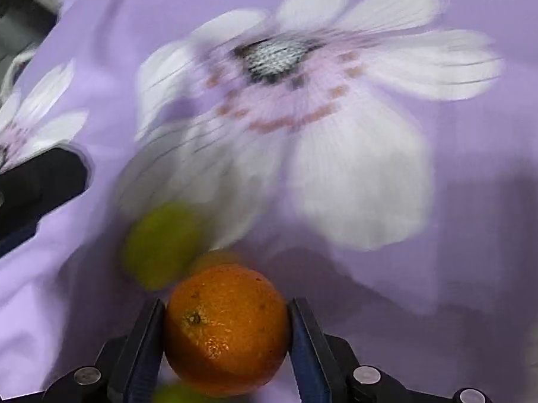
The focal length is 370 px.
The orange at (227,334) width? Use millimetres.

38

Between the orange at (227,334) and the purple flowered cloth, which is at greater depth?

purple flowered cloth

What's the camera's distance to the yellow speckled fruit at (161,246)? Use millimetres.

165

